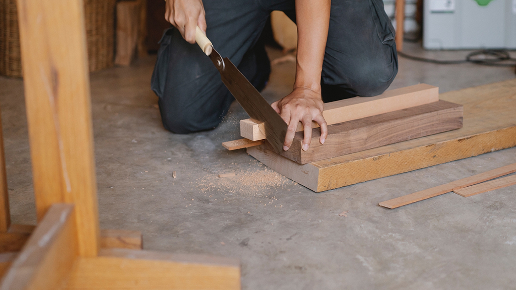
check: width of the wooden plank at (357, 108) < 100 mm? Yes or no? Yes
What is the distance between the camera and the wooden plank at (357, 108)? 186.7 cm
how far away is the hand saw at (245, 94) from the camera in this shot 178.2 cm
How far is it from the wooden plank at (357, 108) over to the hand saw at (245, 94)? 31.3 cm
